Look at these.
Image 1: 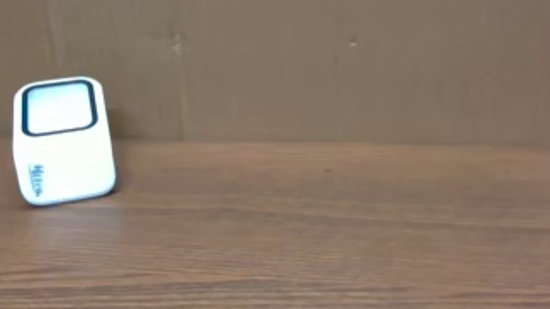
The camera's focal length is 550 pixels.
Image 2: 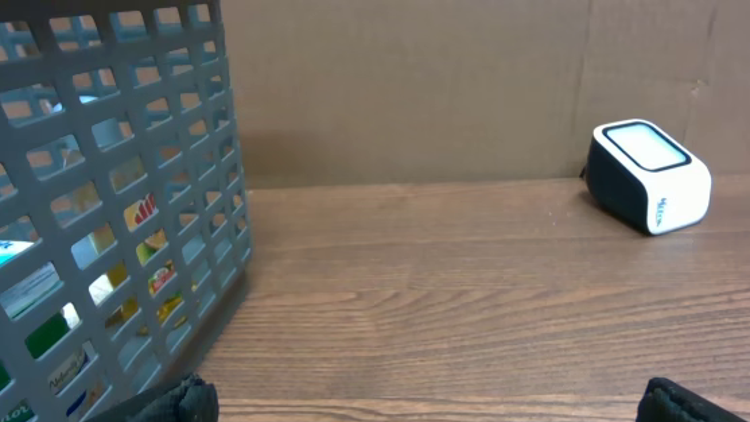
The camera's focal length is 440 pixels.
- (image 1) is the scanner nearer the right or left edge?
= left
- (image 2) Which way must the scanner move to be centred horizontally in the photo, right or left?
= left
